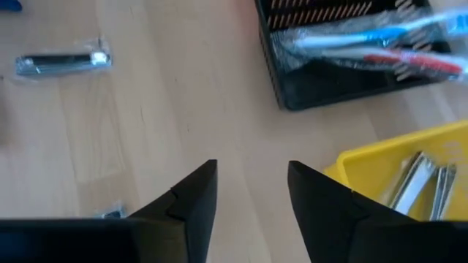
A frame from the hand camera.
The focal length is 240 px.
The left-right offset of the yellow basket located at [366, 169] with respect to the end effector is 0.117 metres to the right.
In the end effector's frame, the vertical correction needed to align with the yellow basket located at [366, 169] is 0.058 metres down.
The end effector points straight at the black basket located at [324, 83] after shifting 0.083 metres to the right and 0.016 metres up.
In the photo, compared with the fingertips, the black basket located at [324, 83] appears higher.
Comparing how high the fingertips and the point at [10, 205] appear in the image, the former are higher.
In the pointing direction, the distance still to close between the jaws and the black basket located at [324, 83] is 0.149 metres.
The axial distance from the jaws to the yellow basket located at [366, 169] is 0.102 metres.
